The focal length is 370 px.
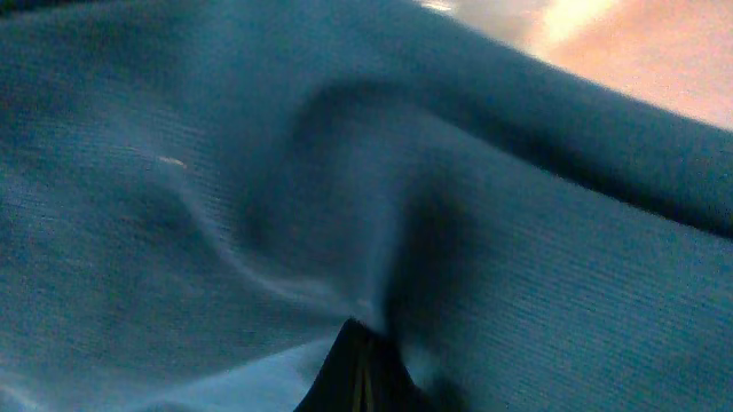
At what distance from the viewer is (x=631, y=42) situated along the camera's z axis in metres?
0.205

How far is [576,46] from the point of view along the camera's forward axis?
206 mm

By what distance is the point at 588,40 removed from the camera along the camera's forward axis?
0.674ft

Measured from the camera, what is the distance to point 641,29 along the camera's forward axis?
20.4 cm

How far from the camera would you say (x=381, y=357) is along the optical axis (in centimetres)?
7.2

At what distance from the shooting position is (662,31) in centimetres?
20.4

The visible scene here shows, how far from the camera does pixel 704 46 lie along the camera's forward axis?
205 mm

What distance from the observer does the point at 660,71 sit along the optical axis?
8.14 inches

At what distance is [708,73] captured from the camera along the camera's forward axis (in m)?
0.207
